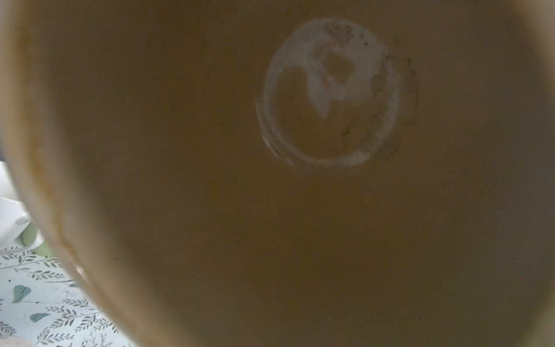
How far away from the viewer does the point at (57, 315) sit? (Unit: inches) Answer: 14.1 inches
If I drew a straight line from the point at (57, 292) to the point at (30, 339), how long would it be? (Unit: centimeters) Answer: 7.8 centimeters
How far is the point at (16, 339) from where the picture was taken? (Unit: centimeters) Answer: 29.1 centimeters
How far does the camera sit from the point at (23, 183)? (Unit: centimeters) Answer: 5.7 centimeters
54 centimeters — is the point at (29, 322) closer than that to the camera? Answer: Yes
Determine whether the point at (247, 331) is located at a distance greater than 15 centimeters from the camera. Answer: No
